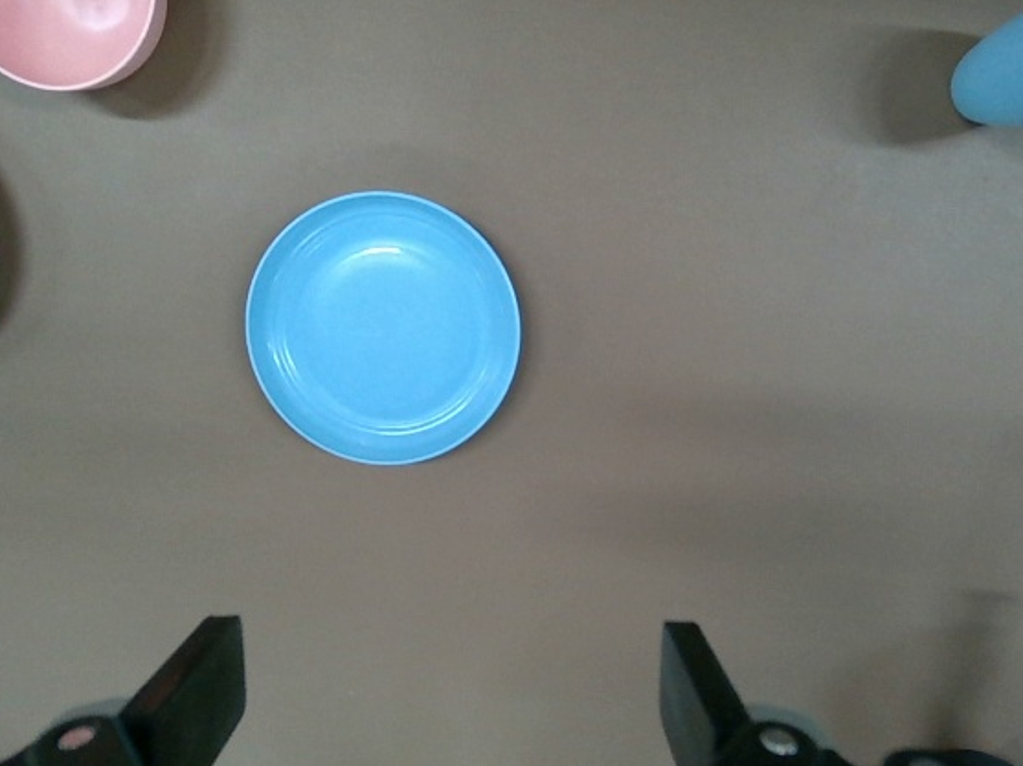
If you pull the pink bowl at (63, 13) toward the centre of the photo, on which side of it are you, left or right?
A. right B. left
A

Which side of the image, right or left, is farther from the pink bowl at (63, 13)?
A. right B. left
A

